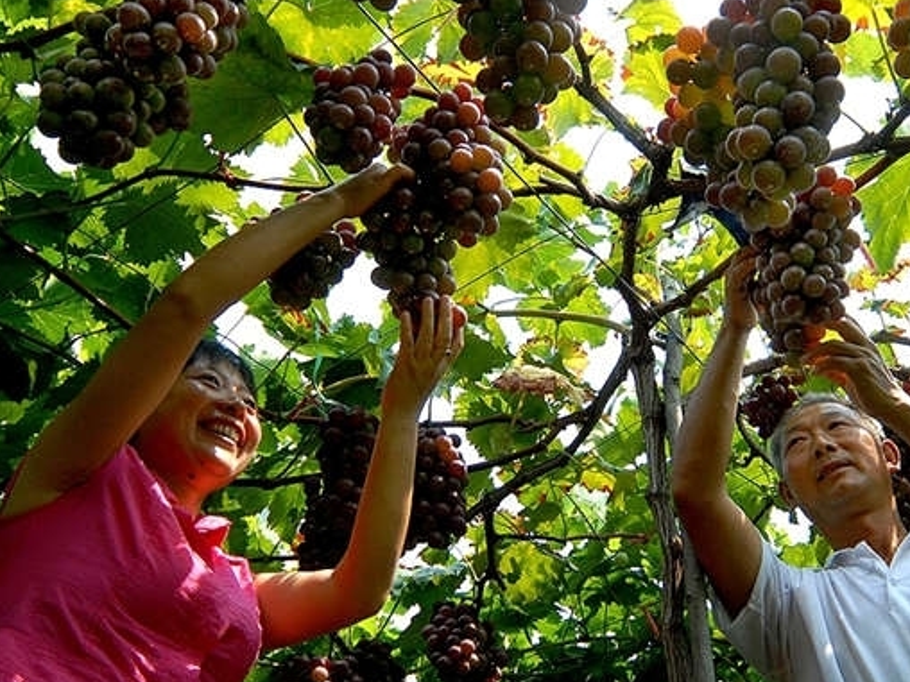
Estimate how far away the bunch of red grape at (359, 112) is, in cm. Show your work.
Endpoints: (377, 49), (329, 166)
True size ~ 23.5 cm
Size in pixels = sqrt((377 - 329)**2 + (166 - 49)**2) = 126 px
Focal length ~ 1090 px
Depth = focal length * true size / size in pixels = 1090 * 23.5 / 126 = 203.3 cm
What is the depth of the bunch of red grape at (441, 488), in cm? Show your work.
Endpoints: (445, 430), (432, 549)
True size ~ 34.3 cm
Size in pixels = sqrt((445 - 432)**2 + (549 - 430)**2) = 120 px
Depth = focal length * true size / size in pixels = 1090 * 34.3 / 120 = 311.6 cm
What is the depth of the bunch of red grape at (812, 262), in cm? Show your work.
Endpoints: (831, 167), (791, 358)
True size ~ 37.5 cm
Size in pixels = sqrt((831 - 791)**2 + (358 - 167)**2) = 195 px
Depth = focal length * true size / size in pixels = 1090 * 37.5 / 195 = 209.6 cm
